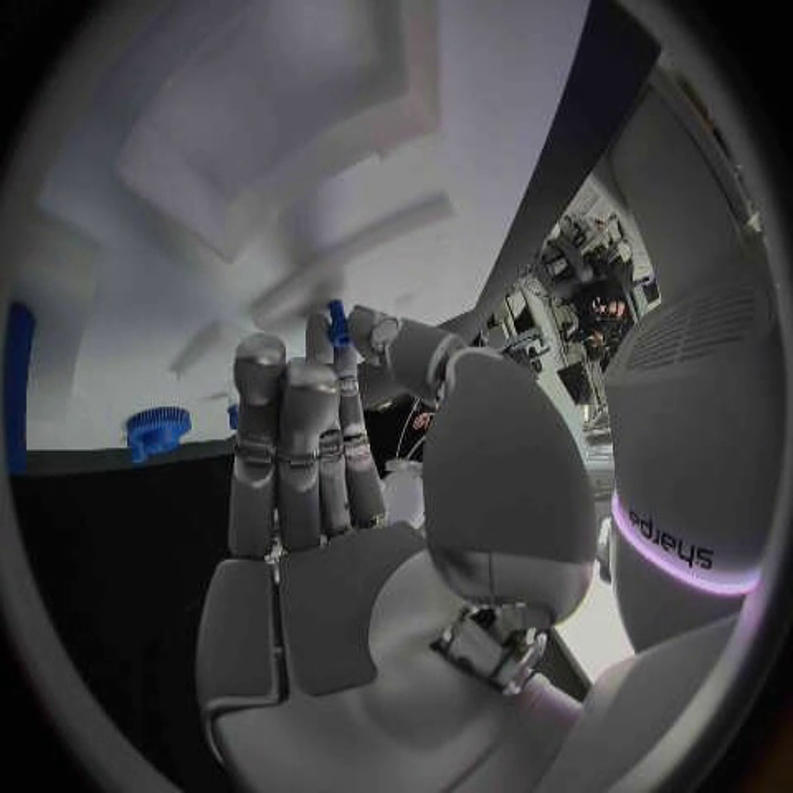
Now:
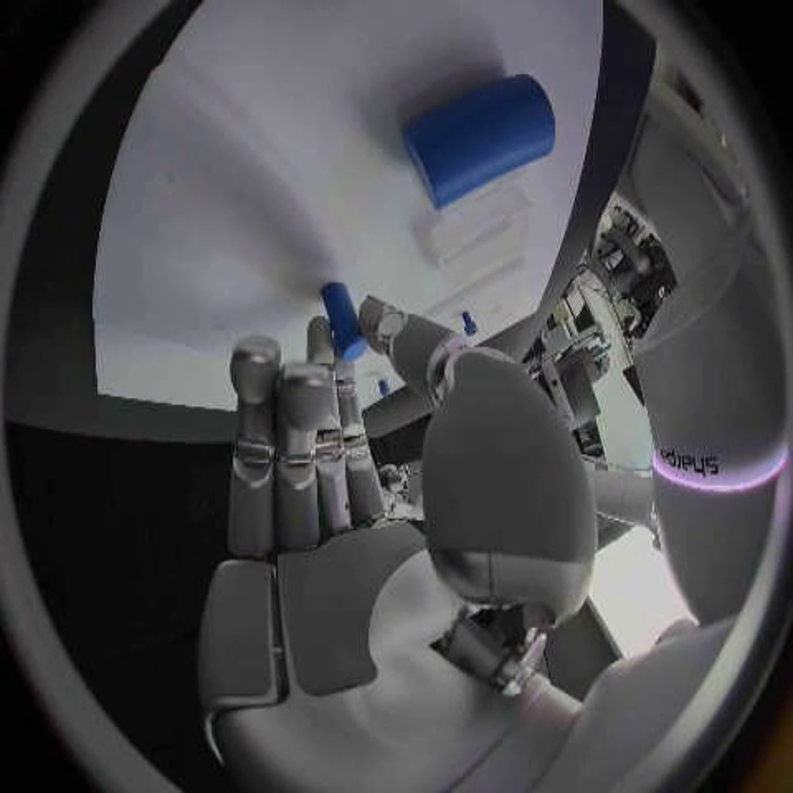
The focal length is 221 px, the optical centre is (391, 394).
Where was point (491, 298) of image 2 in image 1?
[389, 277]
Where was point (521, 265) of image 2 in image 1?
[447, 214]
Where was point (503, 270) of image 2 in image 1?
[404, 216]
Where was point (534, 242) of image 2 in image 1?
[476, 164]
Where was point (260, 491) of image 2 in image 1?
on the gripper
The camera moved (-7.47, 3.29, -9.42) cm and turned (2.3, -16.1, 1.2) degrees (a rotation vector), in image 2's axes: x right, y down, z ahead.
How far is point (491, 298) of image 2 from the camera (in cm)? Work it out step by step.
In image 1: (389, 277)
Lens distortion: too large to triangulate
Depth ≈ 21.2 cm
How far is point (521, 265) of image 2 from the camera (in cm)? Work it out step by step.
In image 1: (447, 214)
Lens distortion: too large to triangulate
Depth ≈ 17.9 cm
